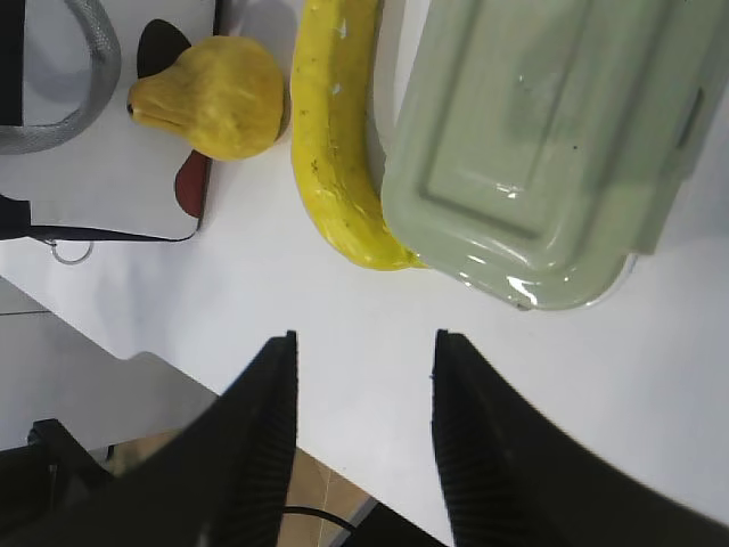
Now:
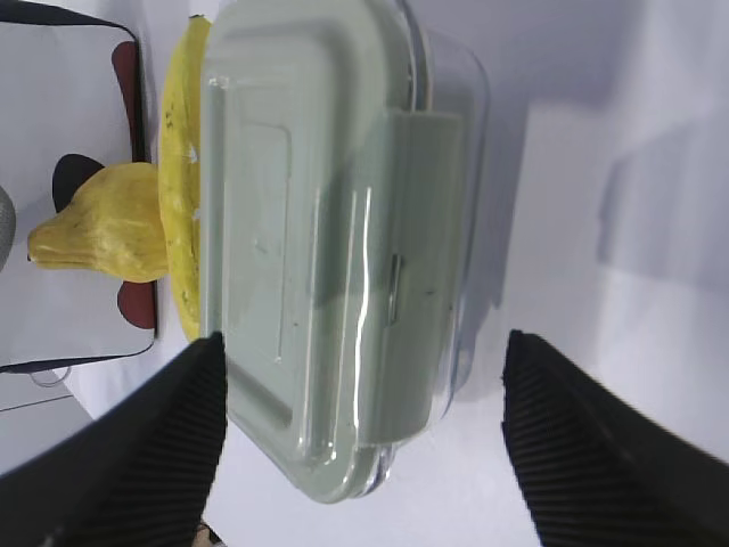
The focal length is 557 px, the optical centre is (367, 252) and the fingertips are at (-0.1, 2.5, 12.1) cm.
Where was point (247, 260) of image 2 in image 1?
[498, 100]
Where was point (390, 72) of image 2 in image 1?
out of view
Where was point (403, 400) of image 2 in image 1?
[655, 220]
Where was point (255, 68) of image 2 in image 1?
out of view
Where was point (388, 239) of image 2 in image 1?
[701, 73]
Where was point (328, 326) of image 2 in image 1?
[617, 147]
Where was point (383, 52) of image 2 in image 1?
out of view
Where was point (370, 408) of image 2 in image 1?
[640, 219]
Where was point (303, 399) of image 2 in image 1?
[564, 214]
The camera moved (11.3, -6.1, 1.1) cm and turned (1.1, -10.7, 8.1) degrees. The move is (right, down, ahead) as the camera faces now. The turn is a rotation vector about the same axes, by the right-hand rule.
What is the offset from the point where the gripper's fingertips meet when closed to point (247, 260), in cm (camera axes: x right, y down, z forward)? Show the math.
Same point in image 1: (498, 100)
Lens distortion: small
Without the rotation = (498, 100) rotated by (-1.1, 10.7, -8.1) degrees = (589, 77)
Parallax in x = 589 − 247 = 342 px
Pixels from centre = 589 − 367 = 222 px
Depth = (focal length × move right − pixels from centre × move ahead) ÷ parallax = (557 × 11.3 − 222 × 1.1) ÷ 342 = (6294.1 − 244.2) ÷ 342 = 6049.9 ÷ 342 = 17.7 cm
Right of the camera = (x − centre x) × depth ÷ focal length = (247 − 367) × 17.7 ÷ 557 = -3.8 cm
Down from the camera = (y − centre y) × depth ÷ focal length = (260 − 252) × 17.7 ÷ 557 = 0.3 cm
From the fingertips = (right, down, depth) − fingertips = (-3.8, 0.3, 17.7) − (-0.1, 2.5, 12.1) = (-3.7, -2.2, 5.6) cm
Would the fingertips close on that exact spot? no
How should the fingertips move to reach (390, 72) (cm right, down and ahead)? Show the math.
Same point in image 1: out of view, so can't triangulate
Depth by eye ≈ 12.7 cm
Right of the camera = (x − centre x) × depth ÷ focal length = (390 − 367) × 12.7 ÷ 557 = 0.5 cm
Down from the camera = (y − centre y) × depth ÷ focal length = (72 − 252) × 12.7 ÷ 557 = -4.1 cm
From the fingertips = (right, down, depth) − fingertips = (0.5, -4.1, 12.7) − (-0.1, 2.5, 12.1) = (0.6, -6.6, 0.6) cm
Would the fingertips close on that exact spot? no
